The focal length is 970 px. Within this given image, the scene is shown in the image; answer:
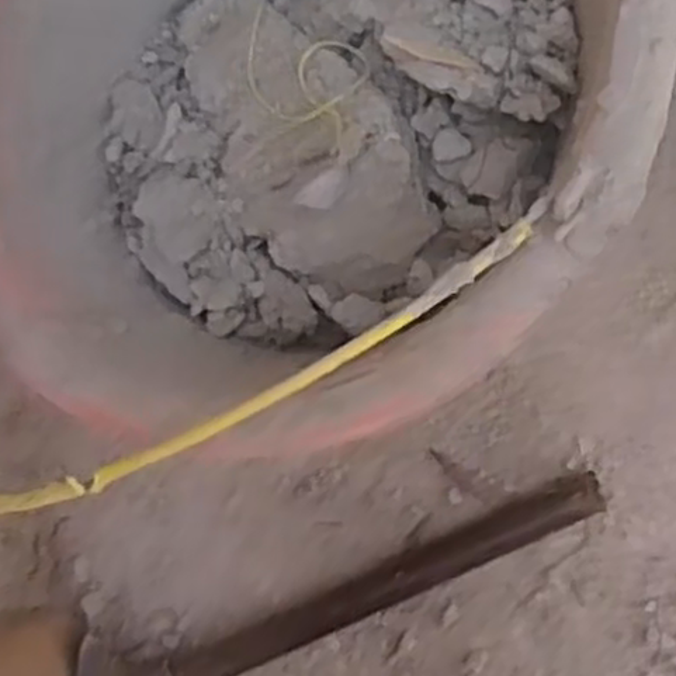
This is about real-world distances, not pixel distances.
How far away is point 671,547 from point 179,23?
1.203ft

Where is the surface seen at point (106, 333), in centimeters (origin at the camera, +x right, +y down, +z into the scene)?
(-9.0, -0.2, 39.1)

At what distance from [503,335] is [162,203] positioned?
17.7 centimetres

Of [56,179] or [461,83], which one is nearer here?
[461,83]

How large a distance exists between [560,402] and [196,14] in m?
0.274

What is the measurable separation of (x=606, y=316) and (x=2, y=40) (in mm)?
327

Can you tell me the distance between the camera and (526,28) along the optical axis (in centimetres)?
38.5

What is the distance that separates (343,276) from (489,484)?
0.168 metres

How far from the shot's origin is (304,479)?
1.782 ft

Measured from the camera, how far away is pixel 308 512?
54.4 centimetres

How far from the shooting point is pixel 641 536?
51.0 cm

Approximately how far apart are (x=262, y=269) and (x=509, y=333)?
14.5 cm

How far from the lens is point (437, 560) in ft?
1.649

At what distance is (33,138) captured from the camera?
42.1 centimetres

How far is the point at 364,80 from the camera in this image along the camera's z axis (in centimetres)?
40.8

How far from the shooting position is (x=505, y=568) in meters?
0.521

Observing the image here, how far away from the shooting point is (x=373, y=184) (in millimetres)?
388

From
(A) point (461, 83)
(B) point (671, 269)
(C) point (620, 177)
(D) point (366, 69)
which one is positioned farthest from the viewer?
(B) point (671, 269)

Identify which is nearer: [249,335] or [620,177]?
[620,177]

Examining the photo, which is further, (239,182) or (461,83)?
(239,182)

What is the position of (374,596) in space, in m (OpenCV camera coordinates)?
(0.020, 0.131, 0.508)

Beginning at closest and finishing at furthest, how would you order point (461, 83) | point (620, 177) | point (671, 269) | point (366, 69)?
point (620, 177) → point (461, 83) → point (366, 69) → point (671, 269)

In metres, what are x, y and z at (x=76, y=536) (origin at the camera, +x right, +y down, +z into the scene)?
(-0.144, 0.109, 0.568)
